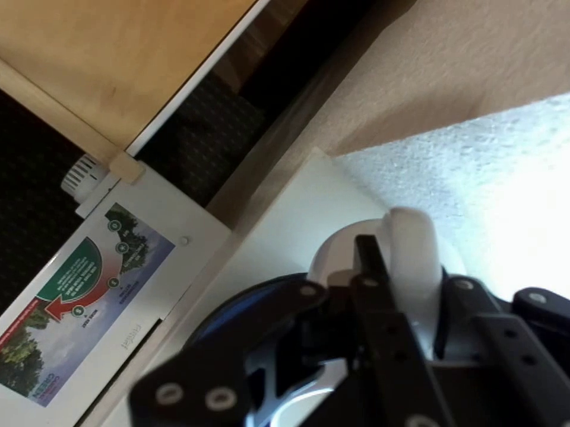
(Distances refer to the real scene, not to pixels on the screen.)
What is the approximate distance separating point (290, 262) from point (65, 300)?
0.255 metres

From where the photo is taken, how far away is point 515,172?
204 mm

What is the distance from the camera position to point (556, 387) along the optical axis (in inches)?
2.94

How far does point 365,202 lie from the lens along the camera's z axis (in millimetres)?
354

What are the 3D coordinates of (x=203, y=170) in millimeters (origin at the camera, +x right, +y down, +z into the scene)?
(-189, -100, 1036)

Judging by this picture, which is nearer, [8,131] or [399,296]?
[399,296]

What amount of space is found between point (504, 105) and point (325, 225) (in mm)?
180

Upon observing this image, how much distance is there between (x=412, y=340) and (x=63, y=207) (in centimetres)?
110.9

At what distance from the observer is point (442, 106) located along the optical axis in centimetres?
23.0

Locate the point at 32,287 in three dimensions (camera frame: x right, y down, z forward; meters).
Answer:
(-0.242, 0.072, 0.441)

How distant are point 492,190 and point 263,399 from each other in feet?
0.604

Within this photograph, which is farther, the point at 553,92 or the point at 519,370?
the point at 553,92

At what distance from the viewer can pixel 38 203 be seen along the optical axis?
1.047 metres

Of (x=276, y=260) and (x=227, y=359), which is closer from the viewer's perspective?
(x=227, y=359)

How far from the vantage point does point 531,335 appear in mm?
93

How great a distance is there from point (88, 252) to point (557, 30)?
42.7cm

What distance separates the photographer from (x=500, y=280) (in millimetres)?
326

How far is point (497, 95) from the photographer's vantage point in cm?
18.9

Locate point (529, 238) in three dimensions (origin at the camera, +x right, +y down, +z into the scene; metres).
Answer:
(0.146, 0.015, 0.250)

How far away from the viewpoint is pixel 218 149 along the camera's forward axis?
1.040 m

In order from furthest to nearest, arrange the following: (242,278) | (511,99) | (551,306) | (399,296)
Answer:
(242,278) > (511,99) > (399,296) > (551,306)

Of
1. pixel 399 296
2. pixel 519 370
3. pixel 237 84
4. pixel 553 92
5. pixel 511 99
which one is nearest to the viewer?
pixel 519 370

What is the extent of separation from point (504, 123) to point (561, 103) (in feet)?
0.093
